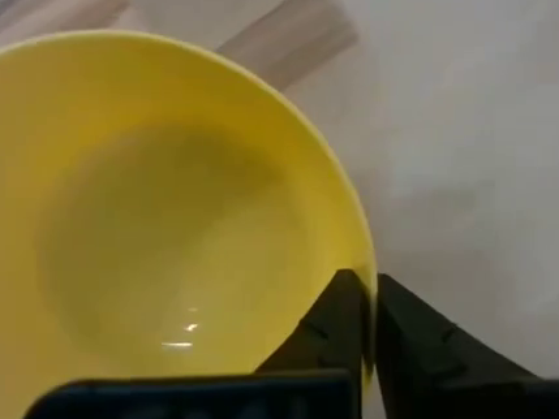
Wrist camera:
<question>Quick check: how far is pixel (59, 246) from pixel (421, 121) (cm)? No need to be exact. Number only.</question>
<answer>12</answer>
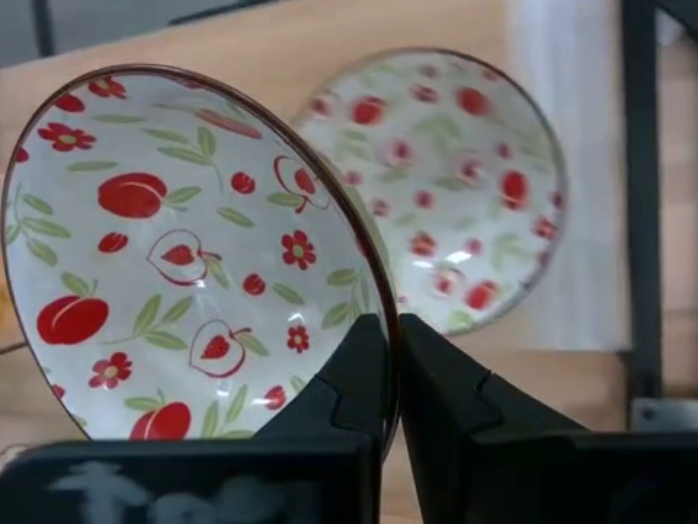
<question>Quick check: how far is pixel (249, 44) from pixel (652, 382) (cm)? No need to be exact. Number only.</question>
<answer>37</answer>
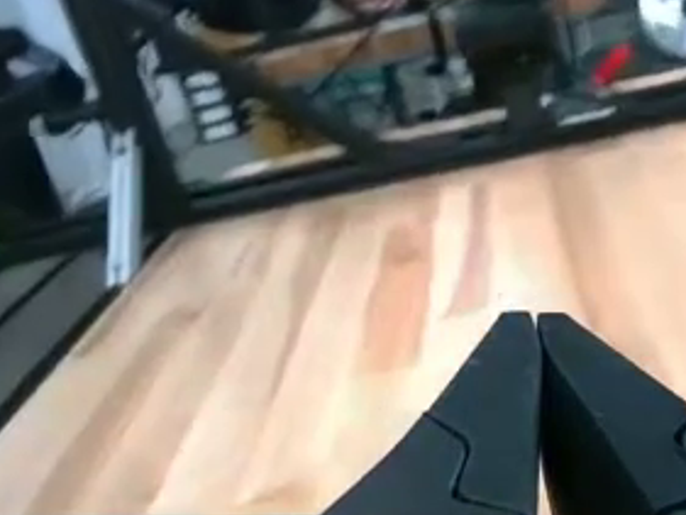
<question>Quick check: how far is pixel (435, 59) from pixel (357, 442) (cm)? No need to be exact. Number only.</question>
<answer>145</answer>
